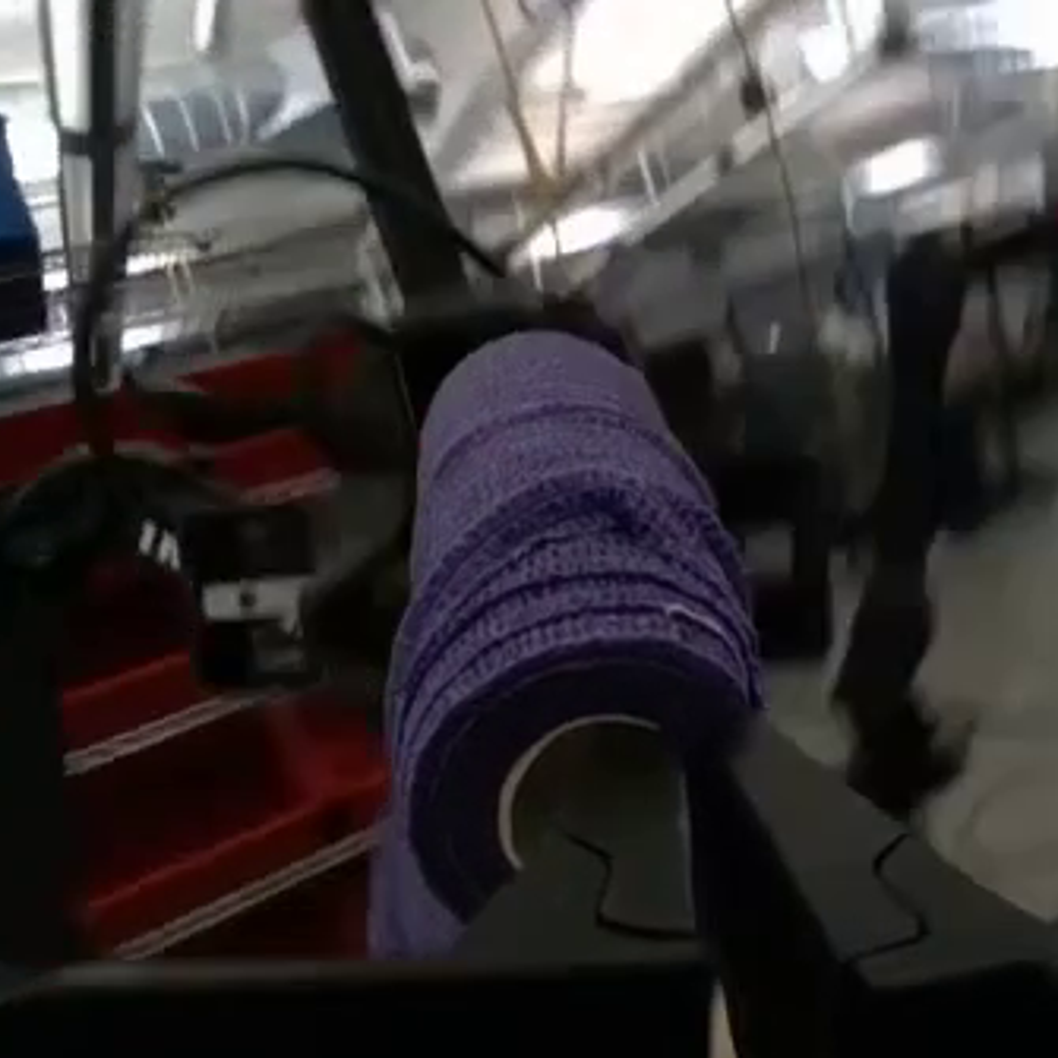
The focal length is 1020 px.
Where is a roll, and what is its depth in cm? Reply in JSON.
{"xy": [579, 614], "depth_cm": 9.8}
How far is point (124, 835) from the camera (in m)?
1.744
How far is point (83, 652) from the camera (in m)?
1.721
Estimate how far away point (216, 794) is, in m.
1.838
